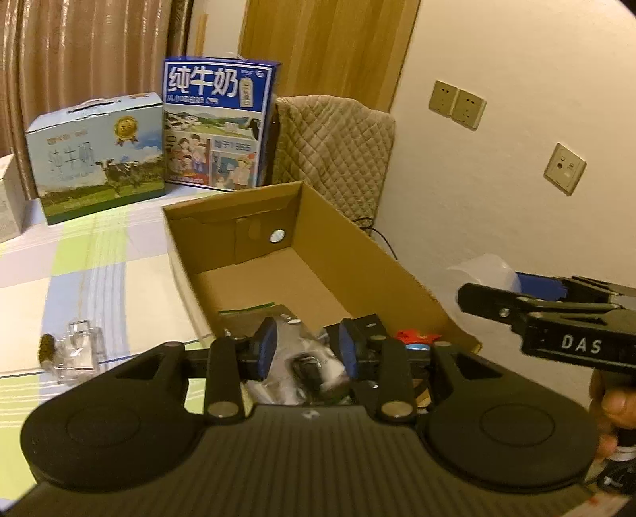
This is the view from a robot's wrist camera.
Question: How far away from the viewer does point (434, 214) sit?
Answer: 80.0 cm

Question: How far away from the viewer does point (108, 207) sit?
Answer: 48.5 cm

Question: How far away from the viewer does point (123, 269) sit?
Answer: 39.7 cm

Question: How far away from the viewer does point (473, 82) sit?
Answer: 57.9 cm

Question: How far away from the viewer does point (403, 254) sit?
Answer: 93.6 cm

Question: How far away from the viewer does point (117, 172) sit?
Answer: 45.8 cm

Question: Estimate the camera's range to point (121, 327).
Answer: 32.6 cm

